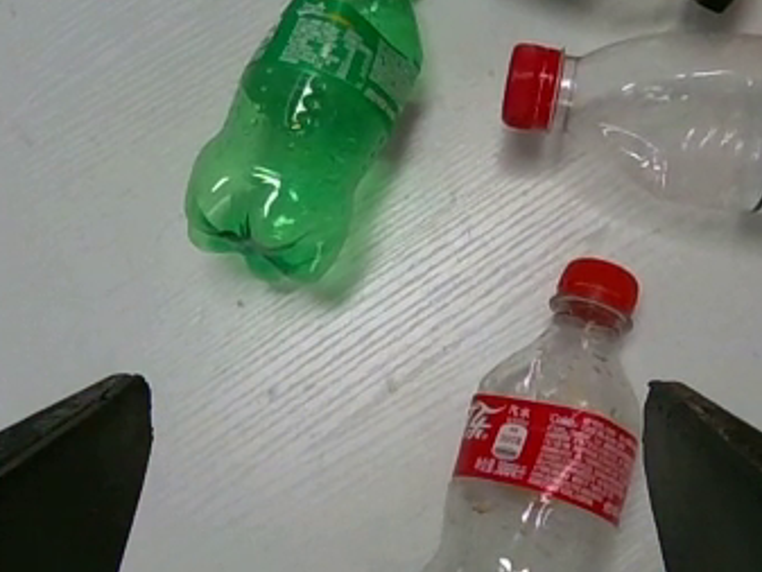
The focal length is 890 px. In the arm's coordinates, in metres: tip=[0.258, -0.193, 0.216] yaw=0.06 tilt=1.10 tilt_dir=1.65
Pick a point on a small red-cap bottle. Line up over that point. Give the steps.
Small red-cap bottle: at (537, 473)
Going straight down, the gripper lands at: (431, 456)
Error right in the image ≈ 0.037 m
Error up in the image ≈ -0.008 m
Image right, in the arm's axes = (cos(yaw), sin(yaw)) = (cos(0.06), sin(0.06)) = (0.998, 0.060)
Image up, in the arm's axes = (-sin(yaw), cos(yaw)) = (-0.060, 0.998)
Move = error right × image right + error up × image up = 0.037 × (0.998, 0.060) + (-0.008) × (-0.060, 0.998) = (0.037, -0.006) m
Goal = tip + move = (0.258, -0.193) + (0.037, -0.006) = (0.295, -0.199) m
Distance to move = √(0.037² + (-0.006)²) = 0.037 m
Lined up before moving (within 0.02 m)? 0.037 ≥ 0.02, so no
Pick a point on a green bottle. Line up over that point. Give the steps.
Green bottle: at (310, 114)
Going straight down, the gripper lands at: (431, 456)
Error right in the image ≈ -0.043 m
Error up in the image ≈ 0.119 m
Image right, in the arm's axes = (cos(yaw), sin(yaw)) = (cos(0.06), sin(0.06)) = (0.998, 0.060)
Image up, in the arm's axes = (-sin(yaw), cos(yaw)) = (-0.060, 0.998)
Move = error right × image right + error up × image up = -0.043 × (0.998, 0.060) + 0.119 × (-0.060, 0.998) = (-0.050, 0.116) m
Goal = tip + move = (0.258, -0.193) + (-0.050, 0.116) = (0.208, -0.077) m
Distance to move = √((-0.050)² + 0.116²) = 0.126 m
Lined up before moving (within 0.02 m)? 0.126 ≥ 0.02, so no
